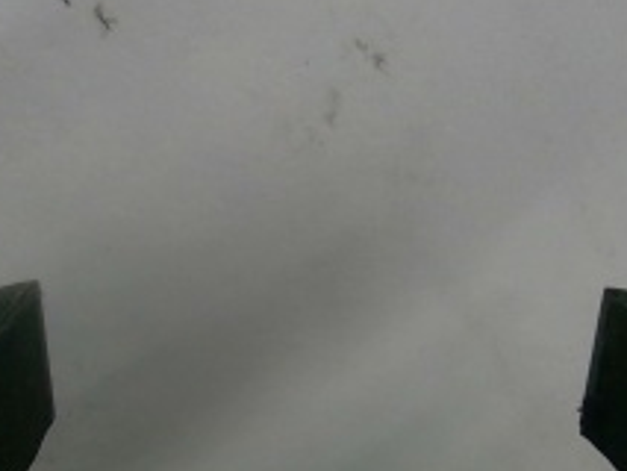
Input: From the camera, how far is the spot at (428, 434)? I need it in centimeters. Round it. Spell it out.
Output: Fourteen centimetres.
Input: Tell me the distance between the camera and the spot at (419, 69). I need it in centimeters. Round it. Spell it out.
Output: Thirteen centimetres.
Input: Please tell me whether the spot at (172, 440) or the spot at (584, 342) is farther from the camera.
Output: The spot at (584, 342).
Input: Looking at this photo, what's the depth of the spot at (348, 284)? I need it in centimeters. Round it. Spell it out.
Output: Thirteen centimetres.
Input: For this photo, is the spot at (207, 469) or the spot at (22, 345) closer to the camera?
Output: The spot at (22, 345).
Input: Distance between the spot at (419, 69) and the spot at (348, 284) please
I need it in centimeters. Round it. Spell it out.
Output: Five centimetres.
Input: Estimate the true distance between the spot at (428, 434) and the spot at (207, 469). I need it in centimeters. Round it. Spell it out.
Output: Five centimetres.
Input: Roughly how far is the spot at (22, 345) from the spot at (584, 342) in the actual scene? I need it in centimeters. Round it. Spell it out.
Output: Twelve centimetres.
